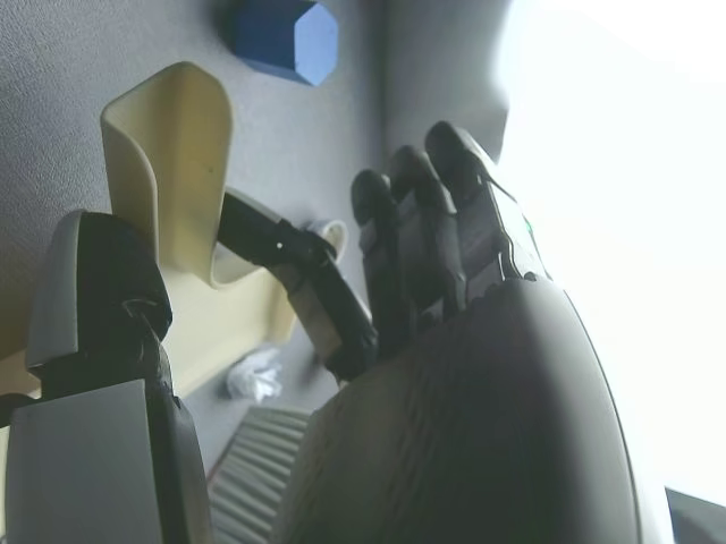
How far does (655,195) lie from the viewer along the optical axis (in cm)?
28.9

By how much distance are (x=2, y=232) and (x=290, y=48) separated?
12.3 cm

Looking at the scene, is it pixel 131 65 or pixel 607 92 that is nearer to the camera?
pixel 131 65

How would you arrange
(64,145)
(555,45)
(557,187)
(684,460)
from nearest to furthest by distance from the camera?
(64,145)
(555,45)
(557,187)
(684,460)

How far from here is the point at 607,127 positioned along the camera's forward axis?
10.37 inches

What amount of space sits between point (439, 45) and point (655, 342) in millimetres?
360

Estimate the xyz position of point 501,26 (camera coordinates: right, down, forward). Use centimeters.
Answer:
(6.8, -15.9, 22.4)

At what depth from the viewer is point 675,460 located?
49.9 cm

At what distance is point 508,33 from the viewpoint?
0.743 ft

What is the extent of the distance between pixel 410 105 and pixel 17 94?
24.0 centimetres

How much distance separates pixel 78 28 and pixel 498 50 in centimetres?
21.7

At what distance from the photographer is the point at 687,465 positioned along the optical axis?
1.604 feet

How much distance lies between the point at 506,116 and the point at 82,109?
0.237m

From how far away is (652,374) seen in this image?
423mm

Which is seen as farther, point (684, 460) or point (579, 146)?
point (684, 460)

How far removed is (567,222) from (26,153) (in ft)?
1.157

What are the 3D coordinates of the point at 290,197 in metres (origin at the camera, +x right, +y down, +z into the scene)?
(-0.065, -0.061, 0.247)

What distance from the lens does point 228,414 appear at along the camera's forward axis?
0.265 meters

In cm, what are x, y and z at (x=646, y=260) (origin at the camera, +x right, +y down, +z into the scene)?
(23.0, -2.6, 33.3)

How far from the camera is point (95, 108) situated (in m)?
0.129

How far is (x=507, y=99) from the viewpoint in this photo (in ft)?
0.831

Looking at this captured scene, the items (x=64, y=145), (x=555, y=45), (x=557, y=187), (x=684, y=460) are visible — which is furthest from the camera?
(x=684, y=460)
